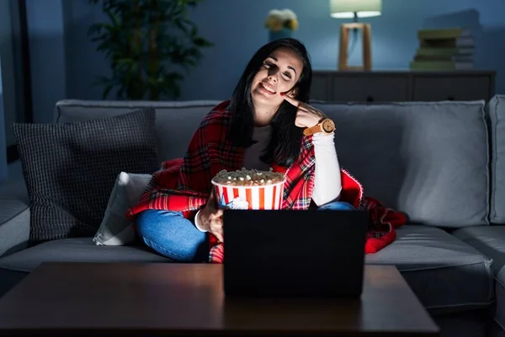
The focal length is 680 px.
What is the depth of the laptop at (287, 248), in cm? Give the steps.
Edge pixels: (223, 252), (363, 253)
Real size ~ 25.2 cm
Size in the image = sqrt((363 - 223)**2 + (253 - 252)**2) = 140 px
Distance from the camera = focal length * real size / size in the image = 680 * 25.2 / 140 = 122.4 cm
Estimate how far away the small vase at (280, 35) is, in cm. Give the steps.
Edge pixels: (268, 36), (293, 32)
Real size ~ 14.6 cm
Size in the image = sqrt((293 - 268)**2 + (36 - 32)**2) = 25 px
Distance from the camera = focal length * real size / size in the image = 680 * 14.6 / 25 = 397.1 cm
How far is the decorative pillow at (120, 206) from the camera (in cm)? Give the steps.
Edge pixels: (131, 173), (112, 245)
Real size ~ 22.5 cm
Size in the image = sqrt((131 - 112)**2 + (245 - 173)**2) = 74 px
Distance from the camera = focal length * real size / size in the image = 680 * 22.5 / 74 = 206.8 cm
